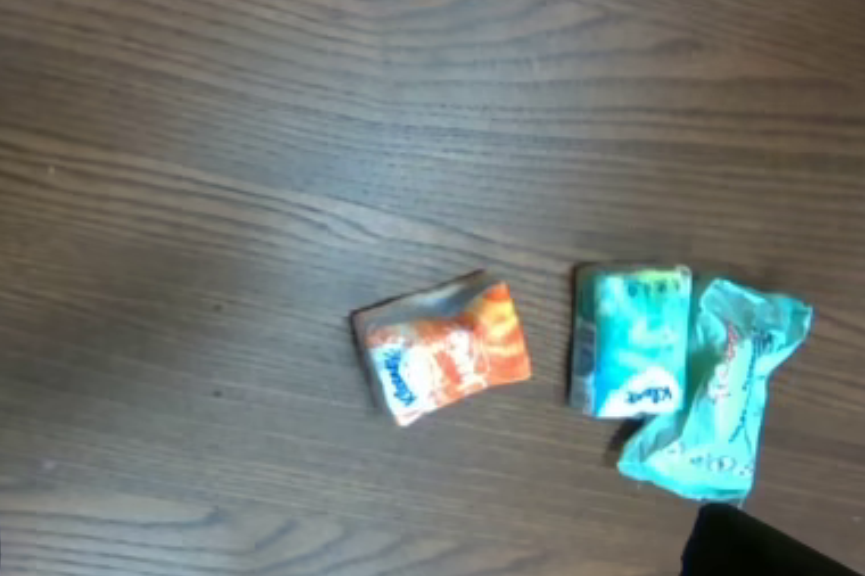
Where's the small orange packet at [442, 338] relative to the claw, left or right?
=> Right
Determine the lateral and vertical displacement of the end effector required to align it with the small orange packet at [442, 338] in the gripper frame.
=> 51 millimetres right, 105 millimetres down
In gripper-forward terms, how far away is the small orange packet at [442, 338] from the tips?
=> About 222 millimetres
